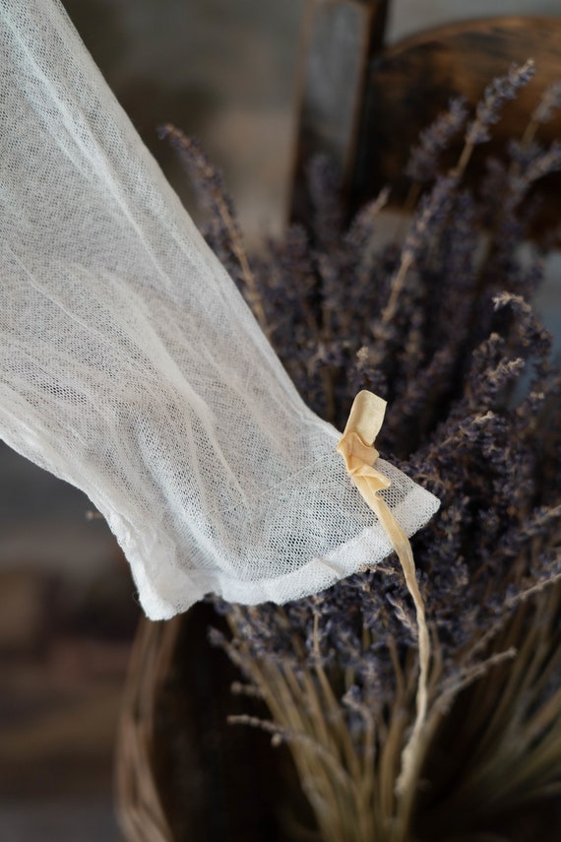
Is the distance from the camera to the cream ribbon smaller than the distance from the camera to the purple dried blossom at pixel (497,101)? yes
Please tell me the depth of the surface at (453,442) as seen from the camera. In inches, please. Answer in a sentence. The depth of the surface at (453,442) is 18 in.
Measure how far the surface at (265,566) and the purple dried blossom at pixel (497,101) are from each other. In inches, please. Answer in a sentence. The distance of the surface at (265,566) from the purple dried blossom at pixel (497,101) is about 10 in.
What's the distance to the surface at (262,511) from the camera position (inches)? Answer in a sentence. In this image, the depth of the surface at (262,511) is roughly 18 in.
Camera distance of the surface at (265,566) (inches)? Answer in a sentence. The estimated depth of the surface at (265,566) from the camera is 18 in.
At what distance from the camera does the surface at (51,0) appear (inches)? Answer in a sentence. The range from the camera to the surface at (51,0) is 17 in.
